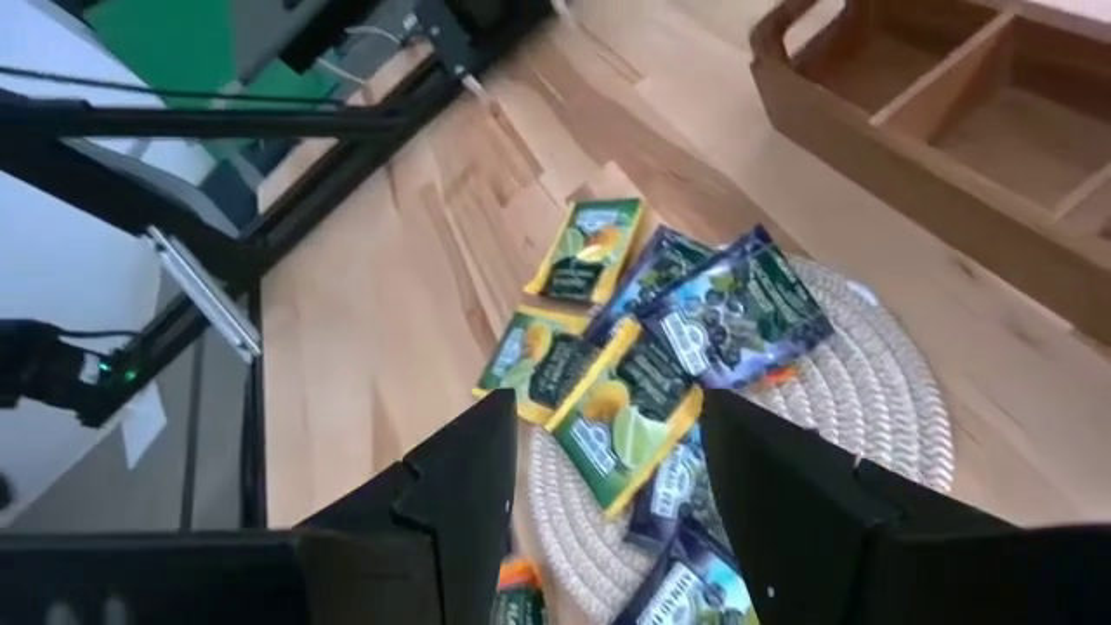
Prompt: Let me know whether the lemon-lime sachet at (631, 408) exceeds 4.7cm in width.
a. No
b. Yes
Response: b

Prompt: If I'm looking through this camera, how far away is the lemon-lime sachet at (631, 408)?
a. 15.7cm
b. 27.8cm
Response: b

